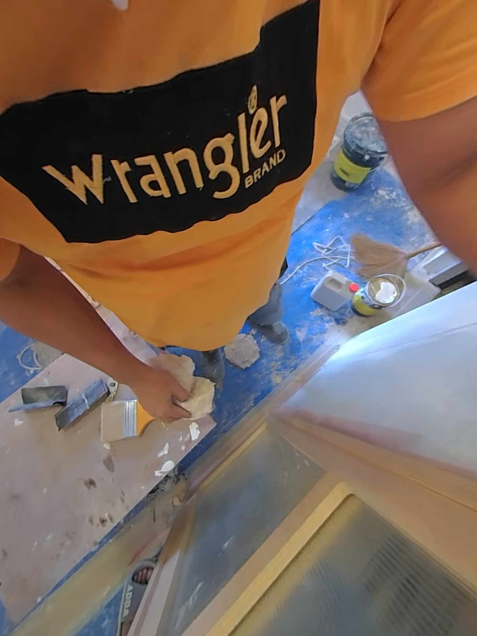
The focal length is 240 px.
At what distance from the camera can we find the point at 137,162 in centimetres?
13.7

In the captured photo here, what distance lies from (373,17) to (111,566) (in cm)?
166.0

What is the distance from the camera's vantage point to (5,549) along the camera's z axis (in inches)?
22.61

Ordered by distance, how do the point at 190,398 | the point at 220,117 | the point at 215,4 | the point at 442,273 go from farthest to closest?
the point at 442,273 > the point at 190,398 > the point at 220,117 > the point at 215,4

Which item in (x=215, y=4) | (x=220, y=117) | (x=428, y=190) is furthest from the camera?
(x=428, y=190)

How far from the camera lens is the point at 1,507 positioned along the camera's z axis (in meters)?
0.587

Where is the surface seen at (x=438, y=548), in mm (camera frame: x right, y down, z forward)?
(165, 190, 202)

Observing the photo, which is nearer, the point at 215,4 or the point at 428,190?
the point at 215,4

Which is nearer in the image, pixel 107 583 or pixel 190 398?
pixel 190 398

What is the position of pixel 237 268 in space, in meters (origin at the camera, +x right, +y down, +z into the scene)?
(-0.001, -0.055, 0.275)

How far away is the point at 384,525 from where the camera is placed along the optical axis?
99.3 cm

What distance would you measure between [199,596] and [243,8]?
2.366 feet

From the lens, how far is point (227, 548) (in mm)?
503

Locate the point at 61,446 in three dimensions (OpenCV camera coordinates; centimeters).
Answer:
(-46.7, 34.0, 64.5)

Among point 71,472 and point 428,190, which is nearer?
point 428,190

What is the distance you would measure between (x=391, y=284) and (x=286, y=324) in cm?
55.6

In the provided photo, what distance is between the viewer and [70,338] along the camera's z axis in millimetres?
355

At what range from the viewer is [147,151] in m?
0.133

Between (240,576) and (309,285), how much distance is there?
1.286m

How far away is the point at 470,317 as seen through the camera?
0.674 m

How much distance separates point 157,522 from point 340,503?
1.093 metres

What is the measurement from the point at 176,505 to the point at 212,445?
29.0cm

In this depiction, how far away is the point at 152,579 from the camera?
579 millimetres
